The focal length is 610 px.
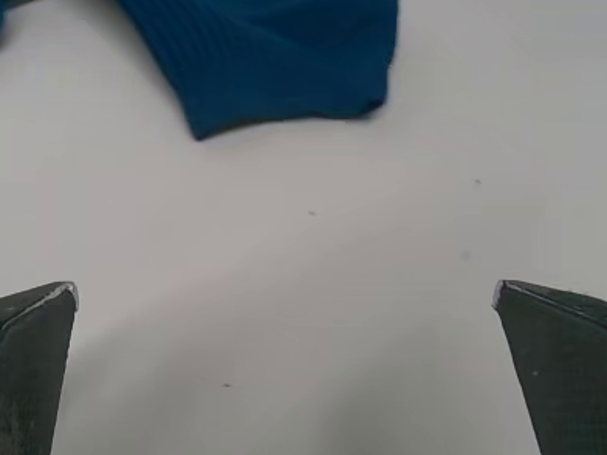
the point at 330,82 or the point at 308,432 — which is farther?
the point at 330,82

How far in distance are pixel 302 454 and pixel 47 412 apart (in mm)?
74

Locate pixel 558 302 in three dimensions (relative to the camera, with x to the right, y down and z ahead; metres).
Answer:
(0.035, 0.010, 0.088)

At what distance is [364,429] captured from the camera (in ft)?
0.469

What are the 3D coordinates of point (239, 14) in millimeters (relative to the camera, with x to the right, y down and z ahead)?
(-24, -78, 223)

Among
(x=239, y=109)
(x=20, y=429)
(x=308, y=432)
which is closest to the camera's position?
(x=20, y=429)

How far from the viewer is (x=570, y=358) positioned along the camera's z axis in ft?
0.276

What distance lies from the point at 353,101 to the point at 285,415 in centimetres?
11.2

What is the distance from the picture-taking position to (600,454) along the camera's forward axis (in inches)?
3.06

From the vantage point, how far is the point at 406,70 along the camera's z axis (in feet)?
0.789

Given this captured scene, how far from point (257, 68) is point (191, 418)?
12.0cm

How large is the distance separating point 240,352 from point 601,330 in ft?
0.306

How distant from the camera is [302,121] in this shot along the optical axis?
21.4 cm

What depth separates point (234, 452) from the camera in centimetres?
13.8

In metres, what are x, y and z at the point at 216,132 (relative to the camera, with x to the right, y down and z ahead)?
(-0.030, -0.032, 0.204)

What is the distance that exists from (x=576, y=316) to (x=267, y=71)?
0.487 ft

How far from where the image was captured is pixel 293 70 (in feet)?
0.695

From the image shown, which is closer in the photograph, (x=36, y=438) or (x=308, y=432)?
(x=36, y=438)

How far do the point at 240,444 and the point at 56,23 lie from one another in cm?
17.6

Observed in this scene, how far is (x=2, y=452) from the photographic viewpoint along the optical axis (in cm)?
6.5

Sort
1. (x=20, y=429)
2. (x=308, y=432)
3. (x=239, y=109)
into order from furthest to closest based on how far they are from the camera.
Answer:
(x=239, y=109) → (x=308, y=432) → (x=20, y=429)

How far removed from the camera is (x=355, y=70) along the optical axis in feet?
0.713

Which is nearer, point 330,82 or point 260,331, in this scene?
point 260,331
